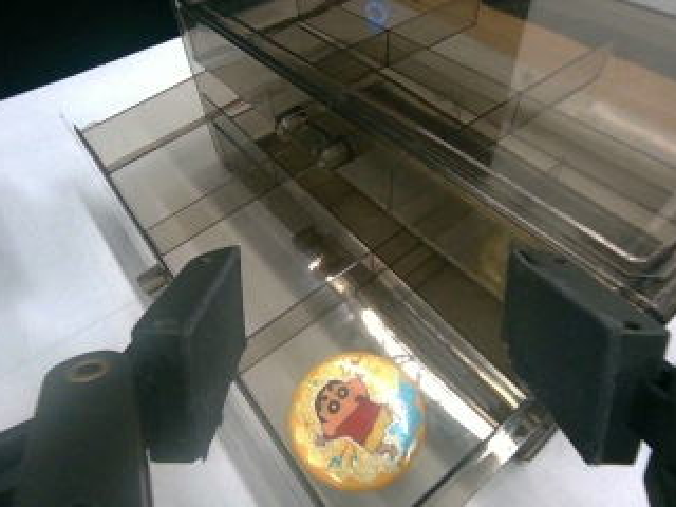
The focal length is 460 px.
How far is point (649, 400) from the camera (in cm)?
6.6
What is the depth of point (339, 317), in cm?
21.6
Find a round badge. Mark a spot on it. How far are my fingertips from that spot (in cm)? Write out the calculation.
Where the fingertips would meet: at (369, 279), depth ≈ 11.2 cm
Round badge: at (358, 408), depth ≈ 14.6 cm
Forward = object depth - fingertip depth = 14.6 - 11.2 = 3.4 cm
Right of the fingertips ≈ -0.1 cm
Down from the fingertips ≈ 4.3 cm
Total distance = √(forward² + right² + down²) = √(3.4² + (-0.1)² + 4.3²) = 5.5 cm
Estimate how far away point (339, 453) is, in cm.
14.0
